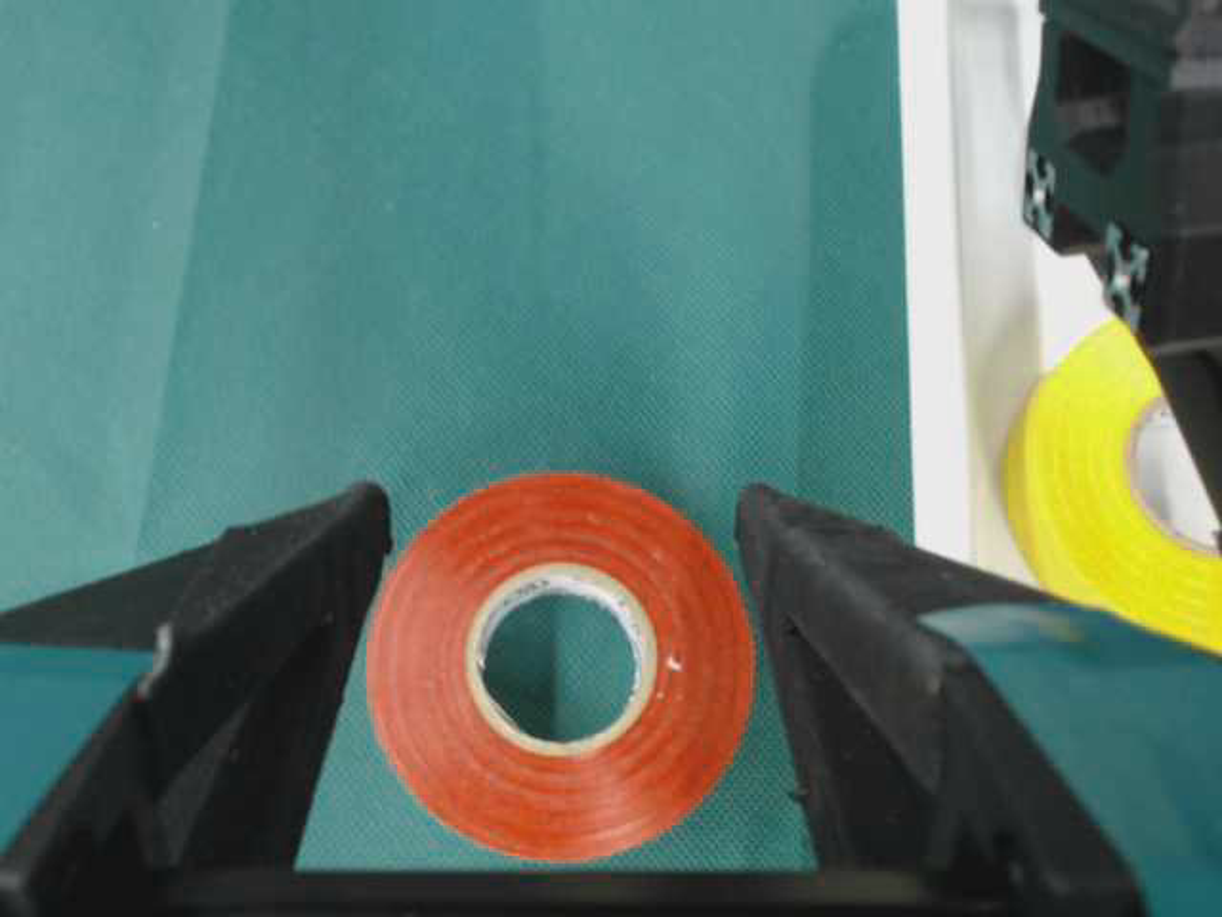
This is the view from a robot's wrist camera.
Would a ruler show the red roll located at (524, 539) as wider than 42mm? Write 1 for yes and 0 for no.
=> 1
